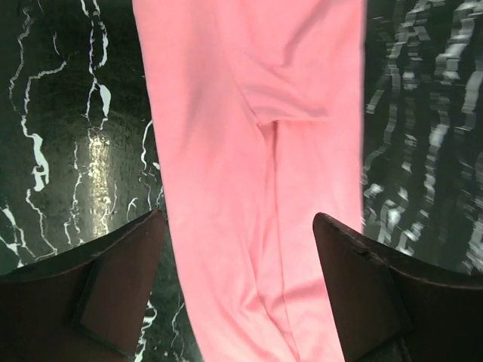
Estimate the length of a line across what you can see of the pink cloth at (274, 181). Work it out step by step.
Physical span ~ 21.8 cm
Opposite edges: (163, 181), (359, 181)
Apparent span = 359 - 163 = 196 px
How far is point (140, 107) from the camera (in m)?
0.272
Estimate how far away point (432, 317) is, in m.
0.061
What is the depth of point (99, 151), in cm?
27.3
